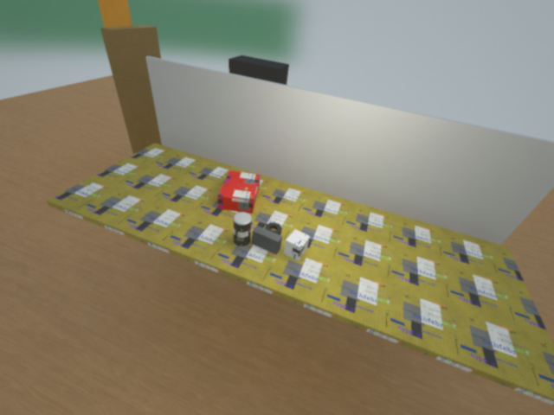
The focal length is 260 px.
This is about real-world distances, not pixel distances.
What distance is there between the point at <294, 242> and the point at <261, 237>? ~123 millimetres
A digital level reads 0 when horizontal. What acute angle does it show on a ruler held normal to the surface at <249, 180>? ~90 deg
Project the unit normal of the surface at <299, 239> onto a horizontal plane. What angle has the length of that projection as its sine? ~1 deg
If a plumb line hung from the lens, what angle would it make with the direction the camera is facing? ~51 deg
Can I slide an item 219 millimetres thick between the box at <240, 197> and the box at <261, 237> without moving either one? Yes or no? No
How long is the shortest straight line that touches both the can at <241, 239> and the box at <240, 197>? ~136 millimetres
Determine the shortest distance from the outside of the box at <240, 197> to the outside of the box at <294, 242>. ~228 millimetres
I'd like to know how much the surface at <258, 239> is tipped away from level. ~89 deg
